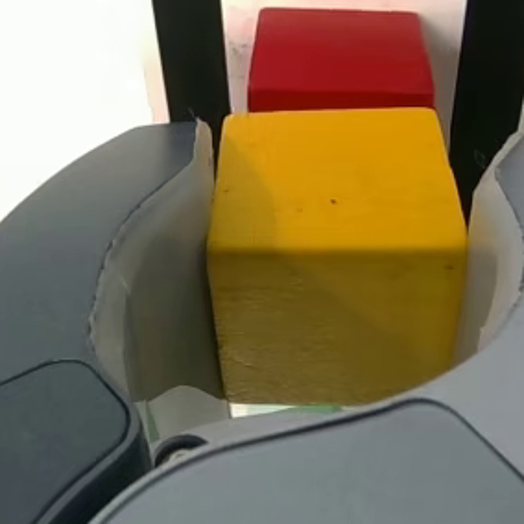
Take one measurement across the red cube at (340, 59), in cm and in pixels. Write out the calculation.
True size ≈ 4.0 cm
Edge pixels: (251, 59), (428, 59)
Size in the image = 428 − 251 = 177 px
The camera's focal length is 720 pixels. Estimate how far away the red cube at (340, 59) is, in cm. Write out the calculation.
Distance = focal length × true size / size in the image = 720 × 4.0 / 177 = 16.3 cm
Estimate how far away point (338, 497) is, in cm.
5.6
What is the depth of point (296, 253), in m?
0.109
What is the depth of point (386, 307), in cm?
11.1
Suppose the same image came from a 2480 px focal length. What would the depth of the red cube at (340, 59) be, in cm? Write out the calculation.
Distance = focal length × true size / size in the image = 2480 × 4.0 / 177 = 56.0 cm
